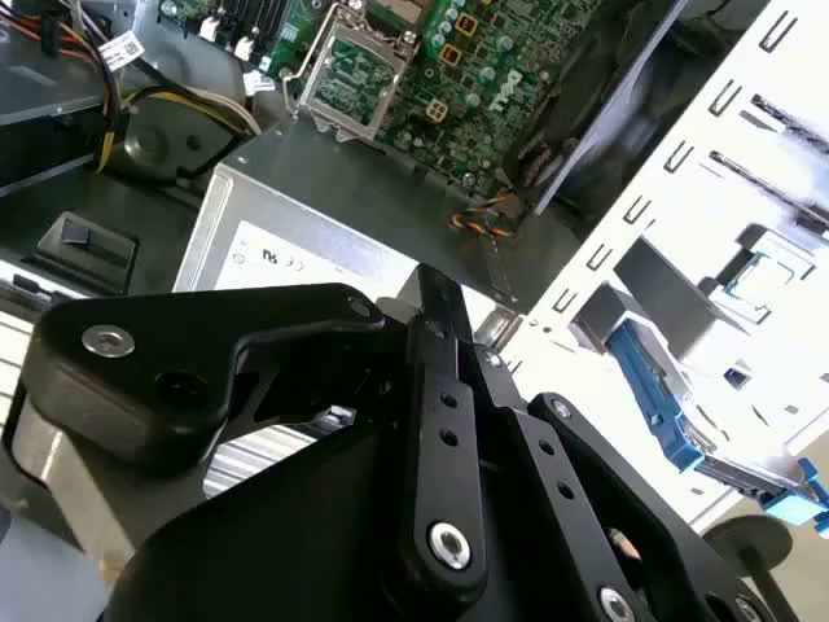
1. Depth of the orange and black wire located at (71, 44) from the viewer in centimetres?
Roughly 28.8 cm
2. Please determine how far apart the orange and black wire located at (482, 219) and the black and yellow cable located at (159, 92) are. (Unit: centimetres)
Roughly 21.5 cm
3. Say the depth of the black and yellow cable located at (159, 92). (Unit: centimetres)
Roughly 31.6 cm
